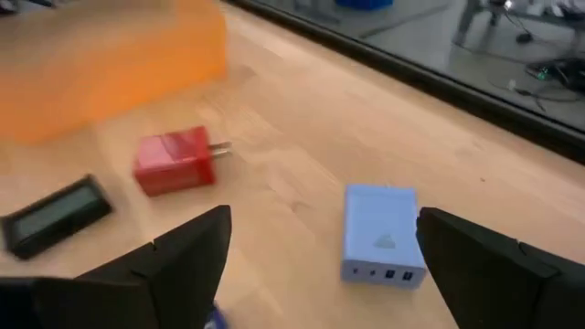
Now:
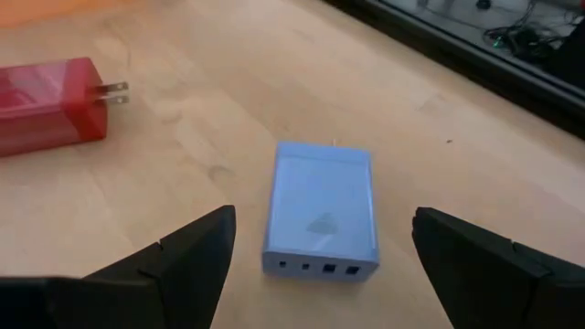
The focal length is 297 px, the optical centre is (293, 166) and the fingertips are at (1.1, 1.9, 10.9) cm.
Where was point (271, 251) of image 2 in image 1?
[346, 260]
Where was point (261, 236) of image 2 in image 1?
[338, 251]
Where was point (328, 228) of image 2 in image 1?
[389, 244]
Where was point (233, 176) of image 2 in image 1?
[312, 210]
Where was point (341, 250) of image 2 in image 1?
[398, 260]
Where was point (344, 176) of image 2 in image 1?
[398, 207]
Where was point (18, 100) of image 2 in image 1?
[167, 158]
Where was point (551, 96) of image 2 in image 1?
[575, 139]
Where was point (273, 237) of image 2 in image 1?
[348, 250]
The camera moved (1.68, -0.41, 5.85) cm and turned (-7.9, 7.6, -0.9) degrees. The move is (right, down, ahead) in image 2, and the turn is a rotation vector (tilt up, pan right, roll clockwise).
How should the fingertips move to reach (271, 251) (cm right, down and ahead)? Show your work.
Same point in image 1: (346, 260)
Lens distortion: small
Without the rotation = (346, 260) rotated by (7.9, -7.6, 0.9) degrees = (304, 216)
Shift in y = 216 - 251 = -35 px
Pixels from centre = 216 - 166 = 50 px
Depth = (focal length * move down - pixels from centre * move ahead) / shift = (297 * (-0.41) - 50 * 5.85) / (-35) = (-121.77 - 292.5) / (-35) = -414.27 / (-35) = 11.8 cm
Right of the camera = (x - centre x) * depth / focal length = (271 - 293) * 11.8 / 297 = -0.9 cm
Down from the camera = (y - centre y) * depth / focal length = (251 - 166) * 11.8 / 297 = 3.4 cm
Offset = (right, down, depth) - fingertips = (-0.9, 3.4, 11.8) - (1.1, 1.9, 10.9) = (-2.0, 1.5, 0.9) cm
Would the fingertips close on that exact spot? maybe
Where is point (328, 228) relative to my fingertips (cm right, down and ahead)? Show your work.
Same point in image 1: (389, 244)
Lens distortion: small
Without the rotation = (389, 244) rotated by (7.9, -7.6, 0.9) degrees = (344, 201)
Shift in y = 201 - 228 = -27 px
Pixels from centre = 201 - 166 = 35 px
Depth = (focal length * move down - pixels from centre * move ahead) / shift = (297 * (-0.41) - 35 * 5.85) / (-27) = (-121.77 - 204.75) / (-27) = -326.52 / (-27) = 12.1 cm
Right of the camera = (x - centre x) * depth / focal length = (328 - 293) * 12.1 / 297 = 1.4 cm
Down from the camera = (y - centre y) * depth / focal length = (228 - 166) * 12.1 / 297 = 2.5 cm
Offset = (right, down, depth) - fingertips = (1.4, 2.5, 12.1) - (1.1, 1.9, 10.9) = (0.3, 0.6, 1.2) cm
Would the fingertips close on that exact spot? maybe
